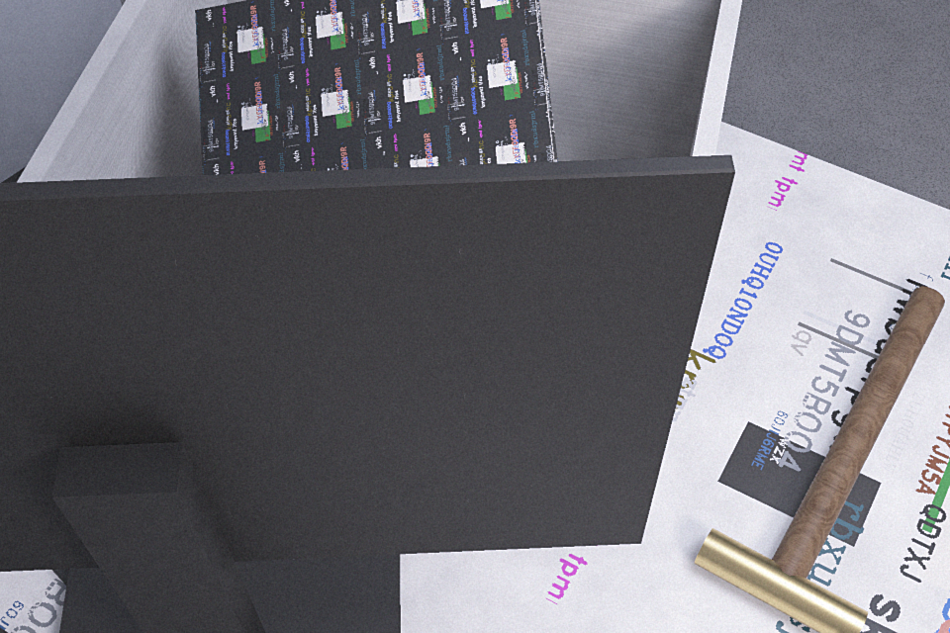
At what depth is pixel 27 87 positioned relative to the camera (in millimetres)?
1334

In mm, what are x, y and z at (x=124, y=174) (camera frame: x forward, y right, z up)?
(824, -239, 97)

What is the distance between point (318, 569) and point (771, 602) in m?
0.297

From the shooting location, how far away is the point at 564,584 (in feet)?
2.643

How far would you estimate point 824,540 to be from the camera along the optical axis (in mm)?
804

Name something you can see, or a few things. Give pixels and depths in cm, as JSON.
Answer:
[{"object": "hammer", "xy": [828, 491], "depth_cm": 81.4}]

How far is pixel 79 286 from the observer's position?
1.477ft

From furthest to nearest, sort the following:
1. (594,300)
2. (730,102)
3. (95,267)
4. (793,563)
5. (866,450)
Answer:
(730,102), (866,450), (793,563), (594,300), (95,267)

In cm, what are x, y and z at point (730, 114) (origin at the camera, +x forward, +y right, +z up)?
(190.4, 40.4, 31.9)

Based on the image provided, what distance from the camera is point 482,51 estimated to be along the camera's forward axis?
2.472 ft

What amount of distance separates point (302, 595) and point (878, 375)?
0.434m

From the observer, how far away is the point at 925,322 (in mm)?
893

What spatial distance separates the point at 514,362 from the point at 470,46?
1.024 ft

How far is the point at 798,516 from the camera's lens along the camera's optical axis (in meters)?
0.810

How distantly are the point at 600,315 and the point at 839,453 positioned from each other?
0.415 metres

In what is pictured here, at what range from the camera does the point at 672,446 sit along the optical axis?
0.863m

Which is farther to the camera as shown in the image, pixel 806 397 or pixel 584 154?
pixel 584 154

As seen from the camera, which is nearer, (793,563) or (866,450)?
(793,563)
